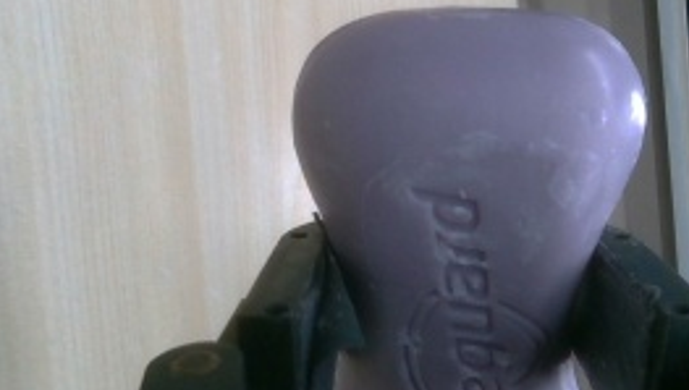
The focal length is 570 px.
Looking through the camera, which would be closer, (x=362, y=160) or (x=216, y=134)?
(x=362, y=160)

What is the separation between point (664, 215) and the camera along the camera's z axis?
5.149 feet

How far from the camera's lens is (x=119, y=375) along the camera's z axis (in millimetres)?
183

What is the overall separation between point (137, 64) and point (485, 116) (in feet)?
0.514

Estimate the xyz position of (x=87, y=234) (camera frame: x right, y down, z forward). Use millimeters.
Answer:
(-77, 12, 179)

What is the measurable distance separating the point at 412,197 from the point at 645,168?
1775 millimetres

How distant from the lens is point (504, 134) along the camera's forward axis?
0.072 meters

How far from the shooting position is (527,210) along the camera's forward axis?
2.83 inches

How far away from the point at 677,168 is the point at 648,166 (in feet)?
0.757

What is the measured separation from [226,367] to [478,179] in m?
0.038

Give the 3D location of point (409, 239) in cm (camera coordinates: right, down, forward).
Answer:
(0.9, 0.6, 7.5)

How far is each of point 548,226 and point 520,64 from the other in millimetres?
21

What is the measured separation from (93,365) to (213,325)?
48 mm

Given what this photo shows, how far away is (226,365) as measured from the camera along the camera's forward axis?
6.5 cm

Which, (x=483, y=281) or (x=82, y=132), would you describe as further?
(x=82, y=132)

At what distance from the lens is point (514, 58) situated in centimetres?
7.2

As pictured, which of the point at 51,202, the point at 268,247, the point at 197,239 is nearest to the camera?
the point at 51,202

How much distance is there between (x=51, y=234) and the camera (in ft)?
0.558

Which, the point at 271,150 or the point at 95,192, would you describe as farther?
the point at 271,150

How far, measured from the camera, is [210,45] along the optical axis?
225 millimetres

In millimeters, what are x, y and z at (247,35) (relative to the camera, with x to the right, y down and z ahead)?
(-39, -65, 243)

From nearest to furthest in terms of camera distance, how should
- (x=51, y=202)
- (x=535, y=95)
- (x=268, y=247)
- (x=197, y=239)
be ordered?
(x=535, y=95) < (x=51, y=202) < (x=197, y=239) < (x=268, y=247)

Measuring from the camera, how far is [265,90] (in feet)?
0.816
